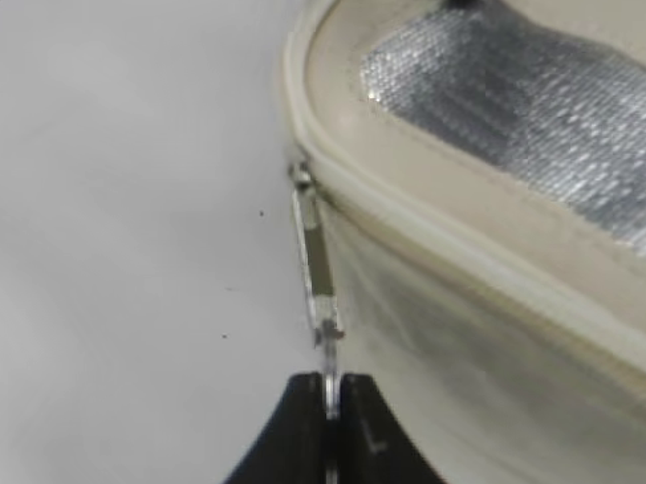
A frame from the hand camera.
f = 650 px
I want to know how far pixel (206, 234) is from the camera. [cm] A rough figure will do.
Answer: roughly 24 centimeters
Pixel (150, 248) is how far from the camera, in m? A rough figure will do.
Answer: roughly 0.24 meters
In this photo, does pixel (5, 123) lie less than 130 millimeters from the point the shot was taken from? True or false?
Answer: false
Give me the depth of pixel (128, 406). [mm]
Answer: roughly 214 millimeters
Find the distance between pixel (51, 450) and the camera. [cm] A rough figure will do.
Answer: roughly 21 centimeters
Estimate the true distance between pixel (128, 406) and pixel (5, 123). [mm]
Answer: roughly 132 millimeters
